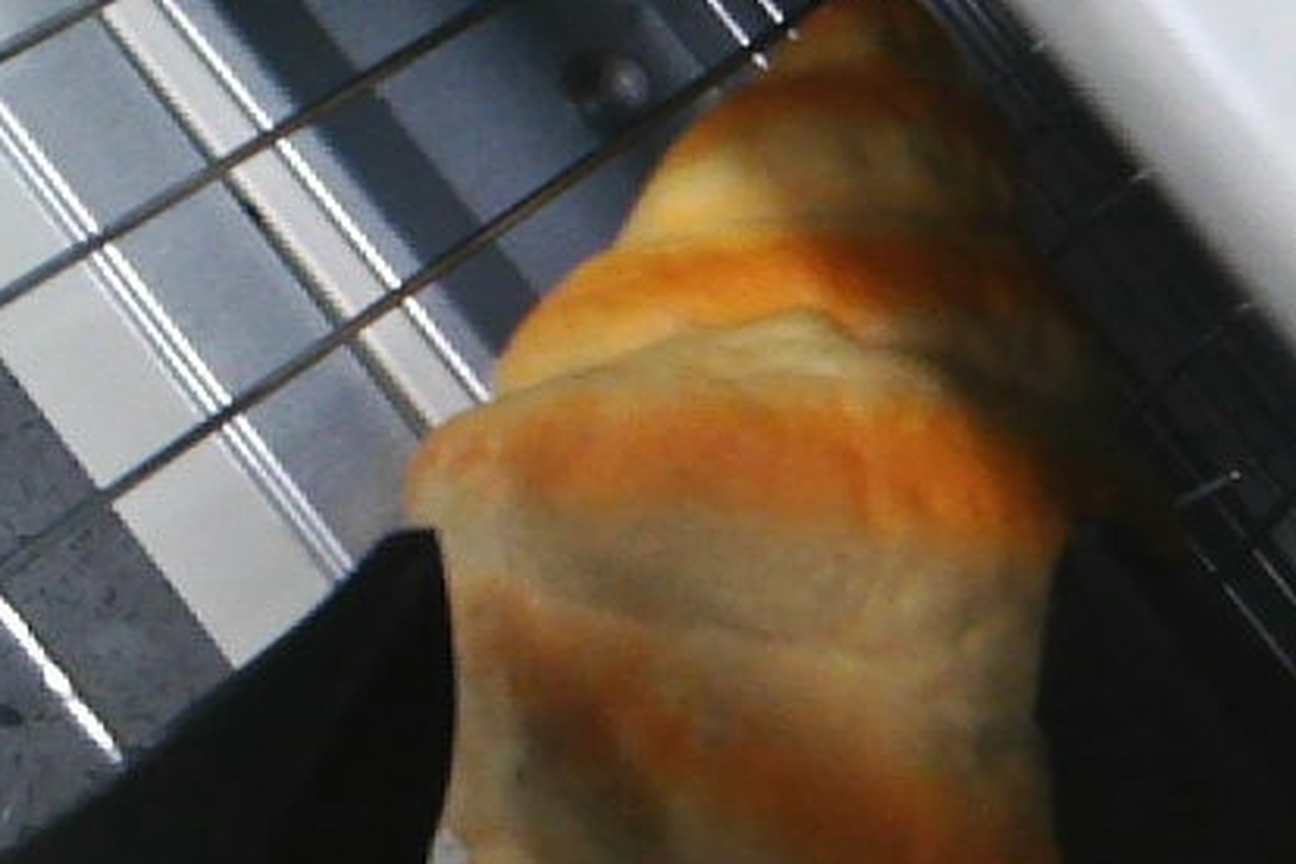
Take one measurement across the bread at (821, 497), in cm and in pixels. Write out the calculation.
Real size: about 6.7 cm
Endpoints: (411, 497), (1116, 497)
Apparent size = 1116 - 411 = 705 px
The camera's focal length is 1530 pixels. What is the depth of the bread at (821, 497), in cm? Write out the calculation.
Distance from the camera = focal length * real size / apparent size = 1530 * 6.7 / 705 = 14.5 cm
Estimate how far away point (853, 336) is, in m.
0.15
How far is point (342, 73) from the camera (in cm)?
22.0
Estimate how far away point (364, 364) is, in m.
0.21
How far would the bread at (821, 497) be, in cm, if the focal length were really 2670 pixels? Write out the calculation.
Distance from the camera = focal length * real size / apparent size = 2670 * 6.7 / 705 = 25.4 cm
